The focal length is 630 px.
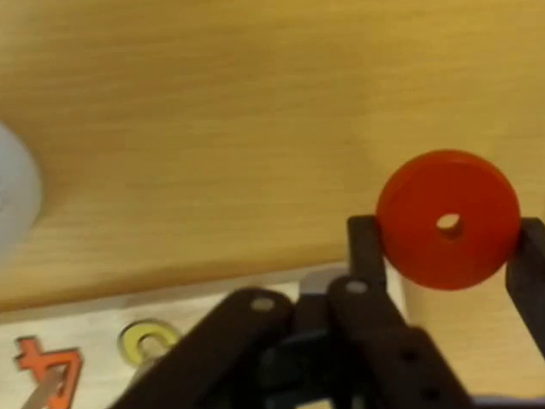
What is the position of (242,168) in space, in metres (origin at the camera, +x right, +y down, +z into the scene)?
(-0.011, -0.014, 0.241)

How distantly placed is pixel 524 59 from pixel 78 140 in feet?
0.55

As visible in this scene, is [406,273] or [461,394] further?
[406,273]

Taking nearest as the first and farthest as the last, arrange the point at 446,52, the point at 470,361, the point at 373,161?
the point at 446,52 < the point at 373,161 < the point at 470,361

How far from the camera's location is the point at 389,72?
0.22 m

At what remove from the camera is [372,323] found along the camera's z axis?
112mm

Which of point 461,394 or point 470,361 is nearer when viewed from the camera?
point 461,394

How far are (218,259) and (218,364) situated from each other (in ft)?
0.52

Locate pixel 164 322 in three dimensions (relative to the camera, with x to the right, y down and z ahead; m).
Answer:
(-0.043, 0.047, 0.263)

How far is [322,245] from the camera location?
0.25 m

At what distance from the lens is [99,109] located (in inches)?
9.35

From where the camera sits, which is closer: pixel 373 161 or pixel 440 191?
pixel 440 191

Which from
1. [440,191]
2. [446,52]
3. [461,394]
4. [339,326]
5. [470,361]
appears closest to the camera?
[461,394]

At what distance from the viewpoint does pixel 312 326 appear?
4.79 inches

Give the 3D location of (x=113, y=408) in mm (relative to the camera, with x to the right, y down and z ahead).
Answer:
(-23, 30, 97)

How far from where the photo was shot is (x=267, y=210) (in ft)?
0.81

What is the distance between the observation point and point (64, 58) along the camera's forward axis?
23.0 centimetres

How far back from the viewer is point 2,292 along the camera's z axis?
279 millimetres

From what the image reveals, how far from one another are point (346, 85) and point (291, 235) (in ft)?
0.21

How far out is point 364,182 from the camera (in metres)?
0.24

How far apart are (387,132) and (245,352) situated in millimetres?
139

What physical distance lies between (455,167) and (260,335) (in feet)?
0.22

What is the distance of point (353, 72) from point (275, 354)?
0.428 ft
